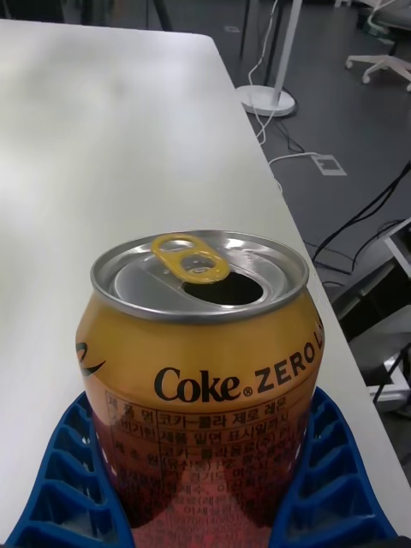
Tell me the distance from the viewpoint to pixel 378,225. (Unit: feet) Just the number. 5.3
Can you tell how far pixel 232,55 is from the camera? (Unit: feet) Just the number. 9.8
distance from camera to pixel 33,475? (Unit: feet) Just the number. 0.6
